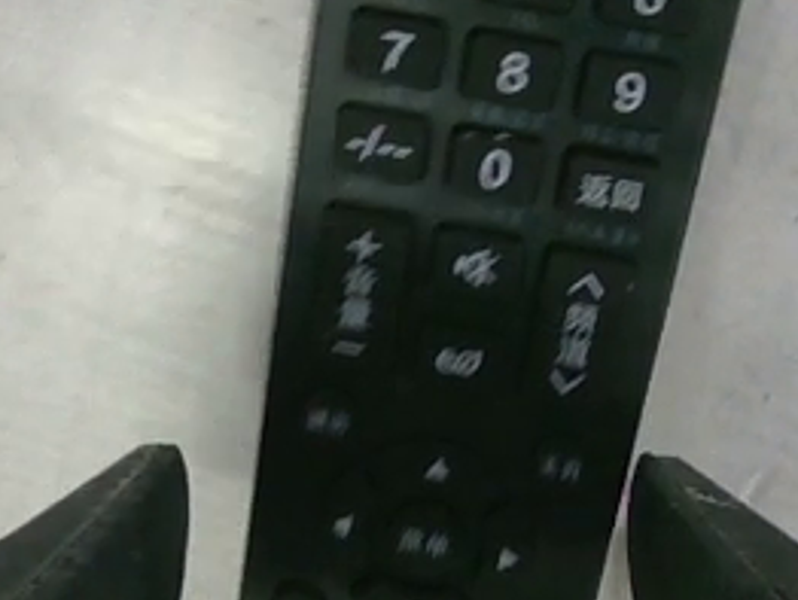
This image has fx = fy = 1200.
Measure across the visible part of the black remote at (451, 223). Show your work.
True span ≈ 4.5 cm
Edge pixels: (292, 186), (672, 276)
Apparent span = √((672 - 292)² + (276 - 186)²) = 391 px
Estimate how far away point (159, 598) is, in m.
0.137
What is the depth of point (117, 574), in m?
0.118
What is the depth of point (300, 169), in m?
0.140
